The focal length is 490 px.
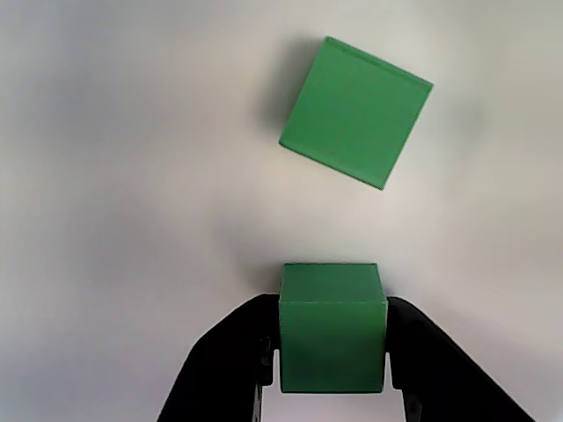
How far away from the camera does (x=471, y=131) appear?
4.18 inches

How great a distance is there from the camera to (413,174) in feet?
0.359

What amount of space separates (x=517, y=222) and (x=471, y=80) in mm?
37

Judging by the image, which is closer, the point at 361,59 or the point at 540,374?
the point at 361,59

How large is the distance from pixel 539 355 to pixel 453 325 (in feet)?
0.102

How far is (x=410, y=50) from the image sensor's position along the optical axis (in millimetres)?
102

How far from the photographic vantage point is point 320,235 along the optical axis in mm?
112

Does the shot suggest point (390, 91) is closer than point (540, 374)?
Yes

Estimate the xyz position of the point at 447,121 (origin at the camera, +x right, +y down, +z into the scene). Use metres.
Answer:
(0.030, -0.020, 0.106)

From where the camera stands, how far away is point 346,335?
9.8 centimetres

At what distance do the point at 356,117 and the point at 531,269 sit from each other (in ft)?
0.208

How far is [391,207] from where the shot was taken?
11.1cm

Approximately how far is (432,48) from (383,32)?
0.47 inches

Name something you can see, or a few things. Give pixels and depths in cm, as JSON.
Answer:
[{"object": "green cubes", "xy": [333, 338], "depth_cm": 9.8}]

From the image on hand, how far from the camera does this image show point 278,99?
104mm

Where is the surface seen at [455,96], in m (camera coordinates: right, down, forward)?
(0.032, -0.026, 0.105)

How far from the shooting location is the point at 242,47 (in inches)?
4.01
